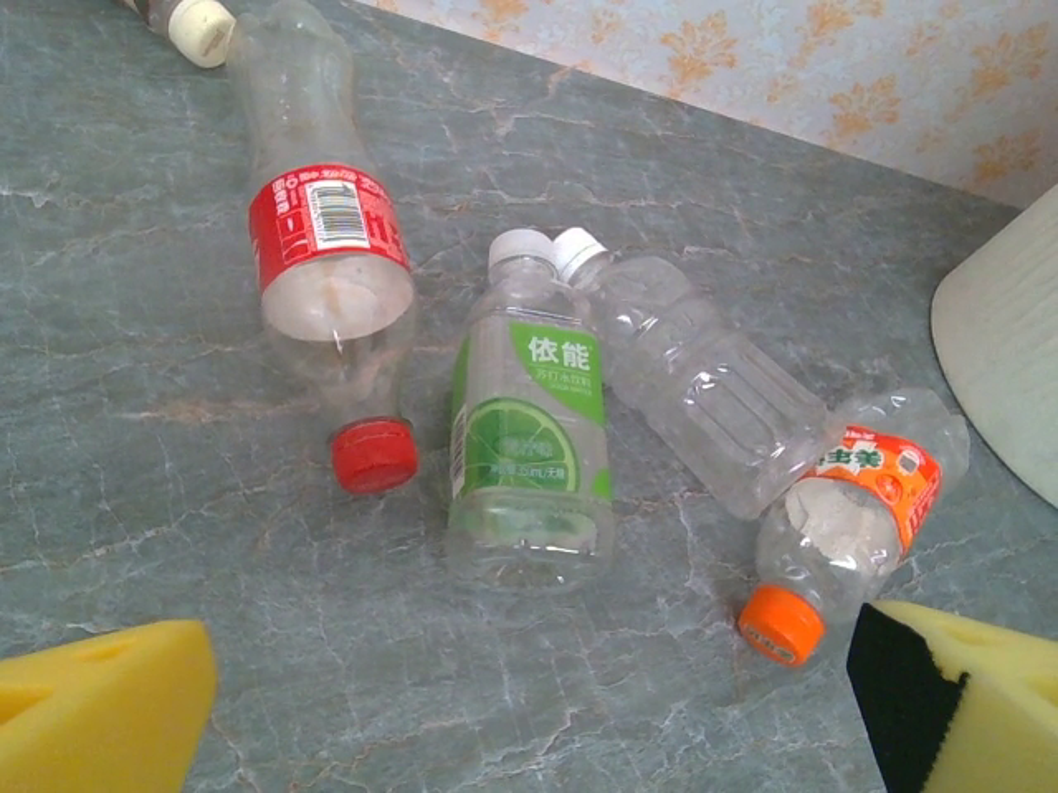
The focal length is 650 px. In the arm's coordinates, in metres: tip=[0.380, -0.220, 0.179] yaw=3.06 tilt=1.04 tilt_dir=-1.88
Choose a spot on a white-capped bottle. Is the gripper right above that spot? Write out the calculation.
White-capped bottle: at (744, 425)
Going straight down, the gripper lands at: (367, 725)
Error right in the image ≈ 0.131 m
Error up in the image ≈ 0.110 m
Image right, in the arm's axes = (cos(yaw), sin(yaw)) = (cos(3.06), sin(3.06)) = (-0.997, 0.082)
Image up, in the arm's axes = (-sin(yaw), cos(yaw)) = (-0.082, -0.997)
Move = error right * image right + error up * image up = 0.131 * (-0.997, 0.082) + 0.110 * (-0.082, -0.997) = (-0.140, -0.099) m
New position = tip + move = (0.380, -0.220) + (-0.140, -0.099) = (0.240, -0.319) m
Length of the move = sqrt((-0.140)^2 + (-0.099)^2) = 0.171 m
Lined up (within 0.02 m)? 0.171 >= 0.02, so no
